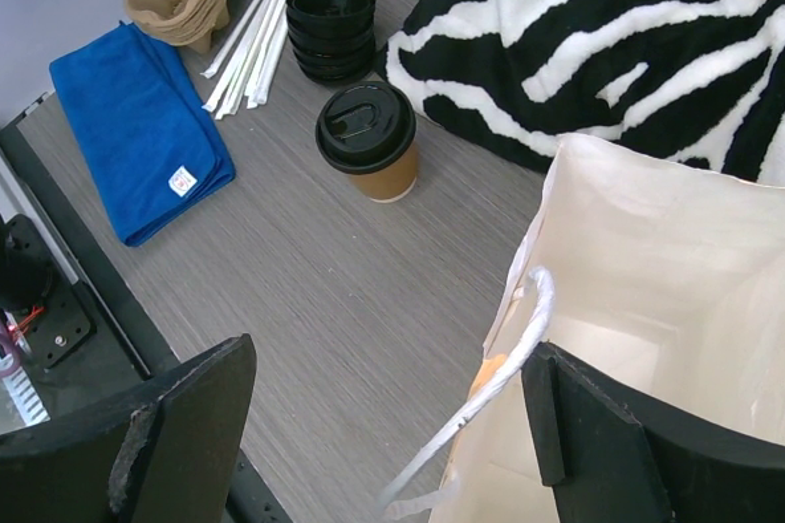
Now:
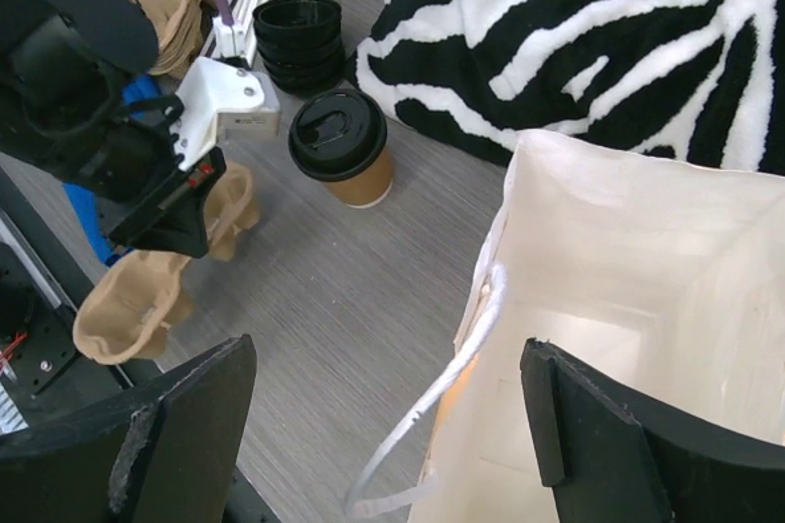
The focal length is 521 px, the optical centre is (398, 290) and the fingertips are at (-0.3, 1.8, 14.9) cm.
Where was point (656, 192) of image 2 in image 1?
[697, 205]
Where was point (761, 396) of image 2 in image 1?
out of view
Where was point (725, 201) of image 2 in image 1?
[769, 218]
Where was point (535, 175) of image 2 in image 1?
[573, 180]
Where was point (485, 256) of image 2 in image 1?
[520, 260]
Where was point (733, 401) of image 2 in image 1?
[765, 422]
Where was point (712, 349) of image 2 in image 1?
[741, 368]
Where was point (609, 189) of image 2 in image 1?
[648, 199]
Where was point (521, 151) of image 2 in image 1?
[562, 155]
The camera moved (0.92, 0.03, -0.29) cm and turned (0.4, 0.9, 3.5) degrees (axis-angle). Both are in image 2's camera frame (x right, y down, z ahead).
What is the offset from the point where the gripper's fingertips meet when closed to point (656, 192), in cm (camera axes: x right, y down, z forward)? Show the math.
Match in image 1: (697, 205)
Lens distortion: small, but the shift is too small to rely on once the turn is undone
Depth by eye ≈ 22.4 cm
Right of the camera = (x - centre x) · depth / focal length = (656 - 398) · 22.4 / 521 = 11.1 cm
Down from the camera = (y - centre y) · depth / focal length = (192 - 290) · 22.4 / 521 = -4.2 cm
From the fingertips = (right, down, depth) - fingertips = (11.1, -4.2, 22.4) - (-0.3, 1.8, 14.9) = (11.4, -6.0, 7.5) cm
Between the fingers? no
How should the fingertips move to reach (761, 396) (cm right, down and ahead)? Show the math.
Match in image 1: out of view, so can't triangulate
Depth by eye ≈ 19.9 cm
Right of the camera ≈ 14.1 cm
Down from the camera ≈ 4.1 cm
From the fingertips = (right, down, depth) - fingertips = (14.1, 4.1, 19.9) - (-0.3, 1.8, 14.9) = (14.4, 2.3, 5.0) cm
Between the fingers? no
